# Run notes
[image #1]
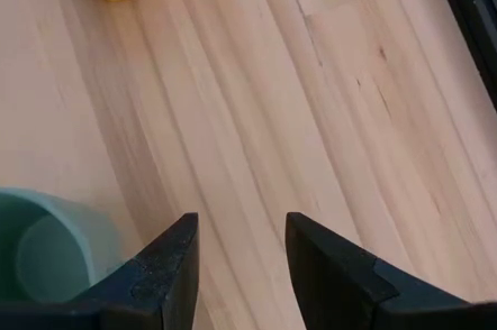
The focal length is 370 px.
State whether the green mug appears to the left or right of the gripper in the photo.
left
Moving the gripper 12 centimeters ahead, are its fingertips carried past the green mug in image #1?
yes
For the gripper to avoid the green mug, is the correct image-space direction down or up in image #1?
up
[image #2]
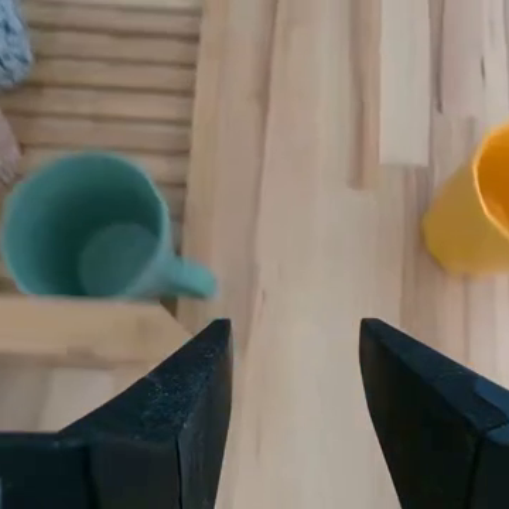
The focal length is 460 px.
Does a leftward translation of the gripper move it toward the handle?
yes
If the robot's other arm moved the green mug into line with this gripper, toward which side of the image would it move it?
right
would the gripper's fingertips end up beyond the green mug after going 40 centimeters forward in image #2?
yes
